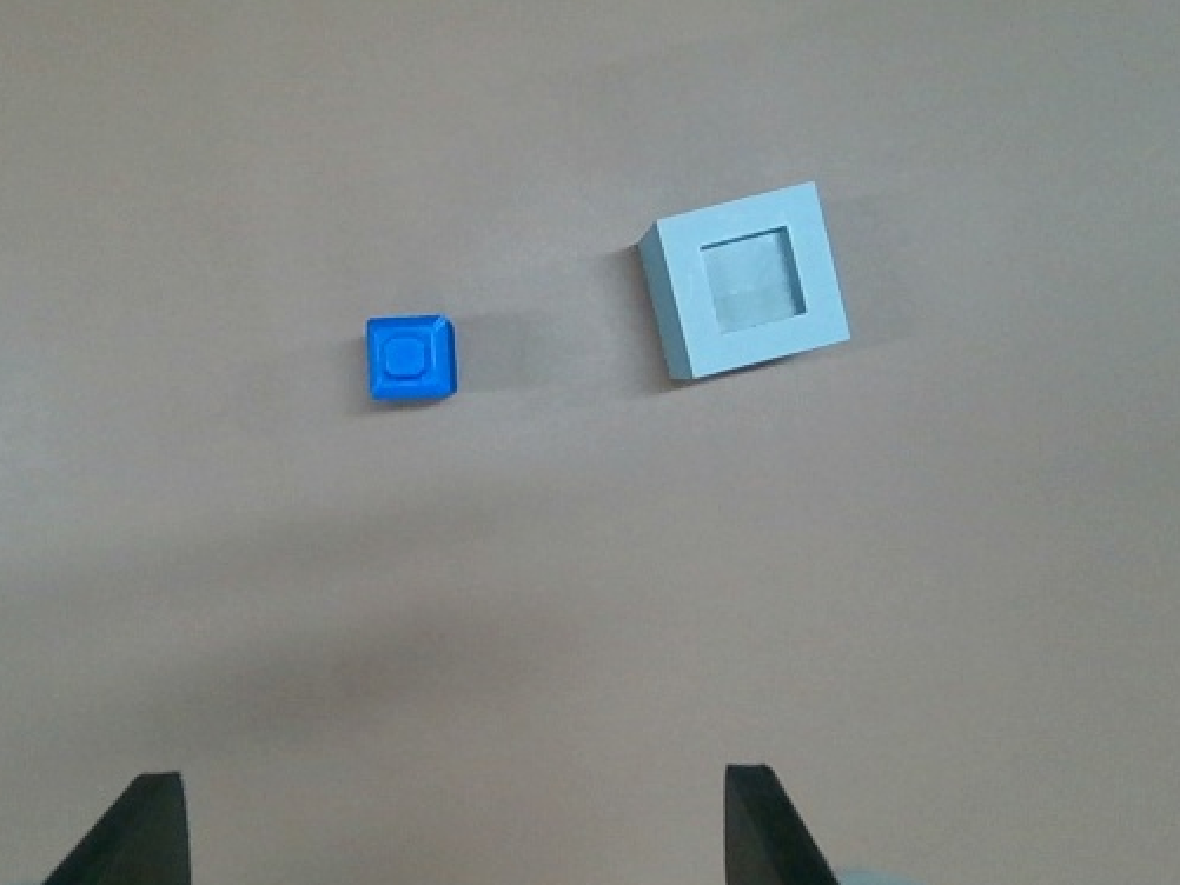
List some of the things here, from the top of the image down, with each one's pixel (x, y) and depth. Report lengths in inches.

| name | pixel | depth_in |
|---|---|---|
| light blue square block | [752, 281] | 20.0 |
| small blue cube | [410, 358] | 20.0 |

